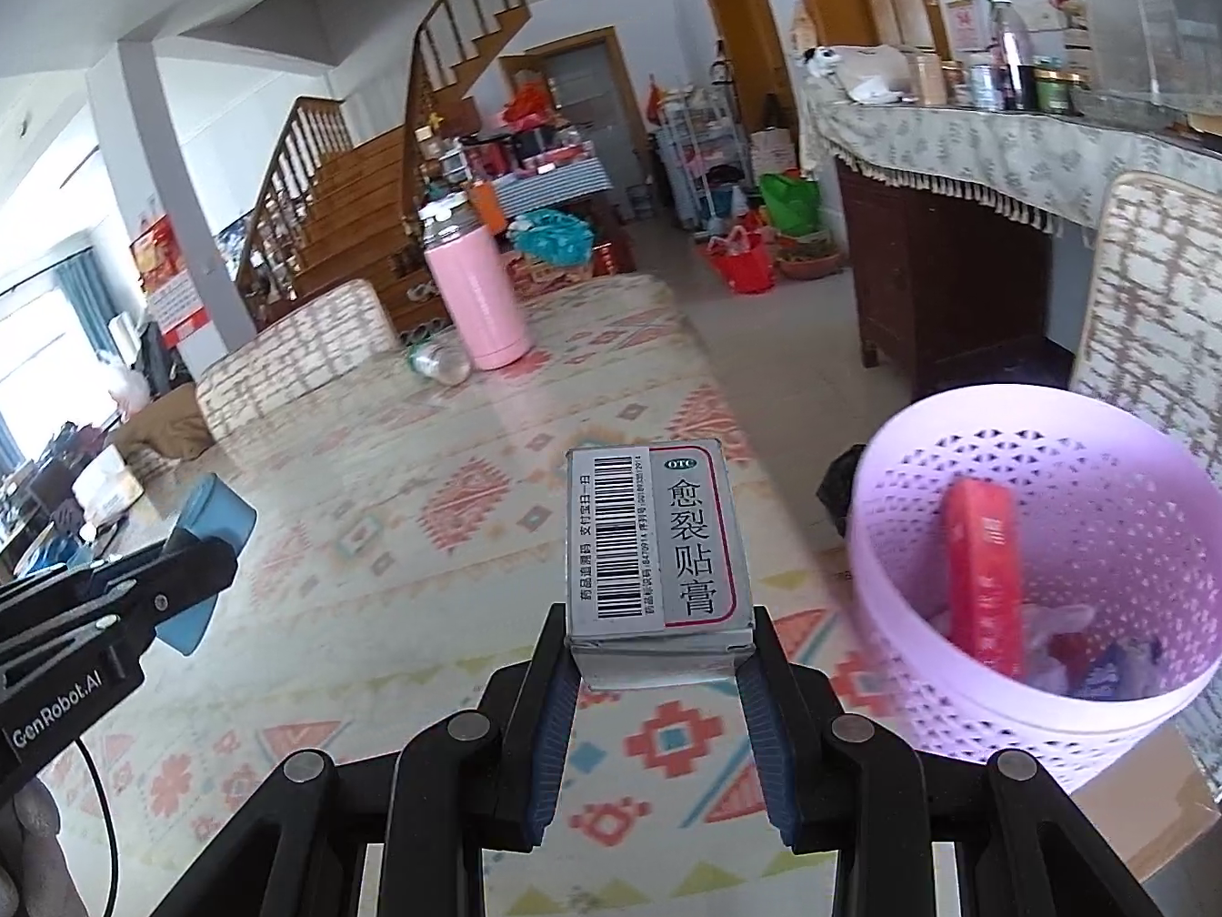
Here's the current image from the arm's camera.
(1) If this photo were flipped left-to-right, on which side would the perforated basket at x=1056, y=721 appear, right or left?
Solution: Left
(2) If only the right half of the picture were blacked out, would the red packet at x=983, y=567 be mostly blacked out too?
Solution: Yes
